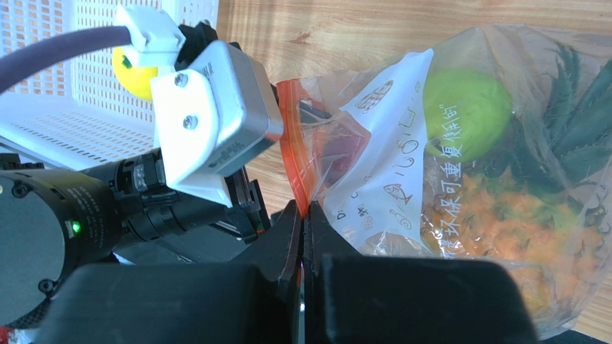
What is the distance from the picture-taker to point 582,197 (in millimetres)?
232

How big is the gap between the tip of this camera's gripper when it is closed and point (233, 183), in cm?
4.3

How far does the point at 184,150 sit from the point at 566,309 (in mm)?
315

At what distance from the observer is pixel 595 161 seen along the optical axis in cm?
22.5

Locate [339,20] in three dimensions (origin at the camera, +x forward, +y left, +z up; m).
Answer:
(0.295, -0.036, 0.144)

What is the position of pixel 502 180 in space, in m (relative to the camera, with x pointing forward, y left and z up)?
(0.245, -0.161, -0.008)

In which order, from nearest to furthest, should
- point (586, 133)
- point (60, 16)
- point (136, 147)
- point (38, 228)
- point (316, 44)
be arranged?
point (38, 228) < point (586, 133) < point (316, 44) < point (136, 147) < point (60, 16)

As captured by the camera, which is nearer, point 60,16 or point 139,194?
point 139,194

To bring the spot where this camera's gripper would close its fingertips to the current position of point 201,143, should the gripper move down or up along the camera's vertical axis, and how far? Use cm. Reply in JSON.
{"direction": "up", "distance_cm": 2.8}

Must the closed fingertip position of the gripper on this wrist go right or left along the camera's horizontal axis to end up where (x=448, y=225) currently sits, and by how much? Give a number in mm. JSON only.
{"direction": "right", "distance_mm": 119}

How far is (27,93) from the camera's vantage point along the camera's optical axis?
43.2cm

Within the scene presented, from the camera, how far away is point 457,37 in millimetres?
251

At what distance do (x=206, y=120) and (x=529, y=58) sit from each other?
0.829 ft

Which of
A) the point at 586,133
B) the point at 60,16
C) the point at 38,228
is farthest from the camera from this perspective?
the point at 60,16

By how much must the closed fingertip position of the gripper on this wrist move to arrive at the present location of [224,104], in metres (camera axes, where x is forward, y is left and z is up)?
(-0.035, 0.028, 0.042)

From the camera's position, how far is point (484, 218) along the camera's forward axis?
24.6 cm

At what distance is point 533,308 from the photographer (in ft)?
0.823

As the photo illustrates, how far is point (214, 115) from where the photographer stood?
0.114m

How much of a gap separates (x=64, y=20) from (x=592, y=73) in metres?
0.619

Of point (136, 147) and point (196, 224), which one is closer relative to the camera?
point (196, 224)

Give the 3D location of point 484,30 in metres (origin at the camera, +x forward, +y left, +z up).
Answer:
(0.244, -0.146, 0.112)

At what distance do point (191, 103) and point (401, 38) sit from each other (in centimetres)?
22.4

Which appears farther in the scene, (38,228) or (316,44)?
(316,44)

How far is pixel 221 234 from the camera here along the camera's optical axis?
0.405 metres

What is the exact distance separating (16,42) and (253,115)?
0.497 meters

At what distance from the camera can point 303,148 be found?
0.444 ft

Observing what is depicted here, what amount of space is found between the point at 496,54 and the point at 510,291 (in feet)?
0.885
